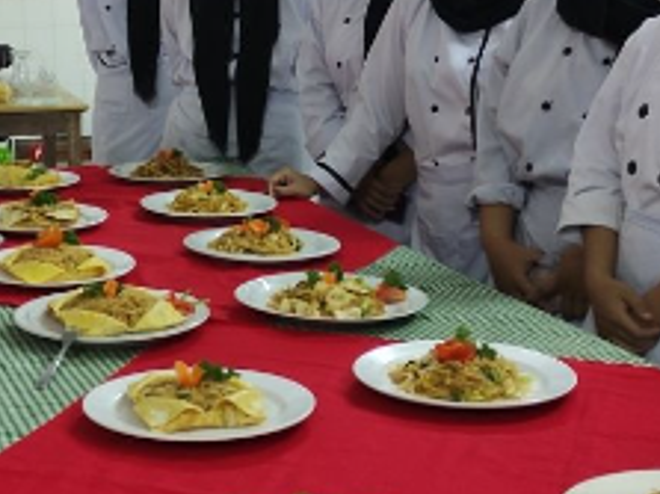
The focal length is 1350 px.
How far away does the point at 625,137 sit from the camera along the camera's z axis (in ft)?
7.78

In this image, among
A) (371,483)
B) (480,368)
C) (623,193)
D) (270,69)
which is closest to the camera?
(371,483)

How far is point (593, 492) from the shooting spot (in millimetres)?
1394

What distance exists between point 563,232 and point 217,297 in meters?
0.68

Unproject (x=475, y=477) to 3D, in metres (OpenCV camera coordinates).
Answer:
(0.15, 0.24, 1.49)

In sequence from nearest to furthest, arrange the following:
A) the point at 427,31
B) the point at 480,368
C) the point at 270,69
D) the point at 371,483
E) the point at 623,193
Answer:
the point at 371,483, the point at 480,368, the point at 623,193, the point at 427,31, the point at 270,69

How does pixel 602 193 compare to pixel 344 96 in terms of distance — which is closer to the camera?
pixel 602 193

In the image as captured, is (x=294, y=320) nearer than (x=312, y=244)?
Yes

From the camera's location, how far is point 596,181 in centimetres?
244

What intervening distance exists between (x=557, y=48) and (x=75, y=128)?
350cm

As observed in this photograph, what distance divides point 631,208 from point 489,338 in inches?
20.3

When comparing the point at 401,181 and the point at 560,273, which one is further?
the point at 401,181

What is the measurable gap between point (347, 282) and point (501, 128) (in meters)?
0.81

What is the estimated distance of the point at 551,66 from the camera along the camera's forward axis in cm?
271

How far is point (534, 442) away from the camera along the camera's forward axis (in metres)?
1.59

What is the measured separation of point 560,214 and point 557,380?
95 cm

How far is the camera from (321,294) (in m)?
2.07

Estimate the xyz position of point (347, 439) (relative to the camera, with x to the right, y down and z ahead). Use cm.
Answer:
(2, 22, 159)

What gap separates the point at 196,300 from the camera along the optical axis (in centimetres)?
210

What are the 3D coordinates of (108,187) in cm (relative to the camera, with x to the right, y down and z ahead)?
(-53, -14, 316)

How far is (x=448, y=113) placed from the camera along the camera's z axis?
2977 mm

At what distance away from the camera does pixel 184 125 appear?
3725 mm

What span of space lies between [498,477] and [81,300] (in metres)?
0.76
